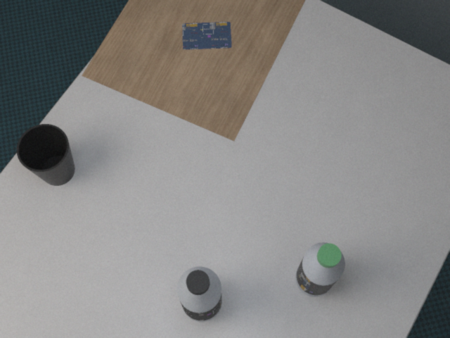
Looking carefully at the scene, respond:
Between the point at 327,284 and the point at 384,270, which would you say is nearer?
the point at 327,284

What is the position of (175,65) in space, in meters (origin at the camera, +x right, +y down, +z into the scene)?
(-0.086, -0.178, 1.083)

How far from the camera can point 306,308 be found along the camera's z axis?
934mm

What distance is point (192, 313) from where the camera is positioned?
2.820 feet

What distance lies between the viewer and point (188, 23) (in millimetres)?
1114

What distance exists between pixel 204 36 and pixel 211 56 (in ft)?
0.138

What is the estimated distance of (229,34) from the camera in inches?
43.52

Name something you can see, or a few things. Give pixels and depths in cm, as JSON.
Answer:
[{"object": "bottle", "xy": [320, 269], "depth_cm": 82.5}]

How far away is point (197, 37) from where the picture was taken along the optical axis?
3.619 ft

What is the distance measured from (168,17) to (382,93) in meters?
0.399

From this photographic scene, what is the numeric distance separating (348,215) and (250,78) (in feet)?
0.944

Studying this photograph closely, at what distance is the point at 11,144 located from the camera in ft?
5.985

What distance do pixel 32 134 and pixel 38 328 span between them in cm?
28.8

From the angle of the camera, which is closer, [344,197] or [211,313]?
[211,313]

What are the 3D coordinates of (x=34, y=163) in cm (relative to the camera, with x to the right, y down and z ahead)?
(-29.8, -0.8, 98.1)

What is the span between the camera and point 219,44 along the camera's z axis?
109.8 centimetres

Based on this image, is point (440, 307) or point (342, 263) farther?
point (440, 307)

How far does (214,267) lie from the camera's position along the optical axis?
0.956m
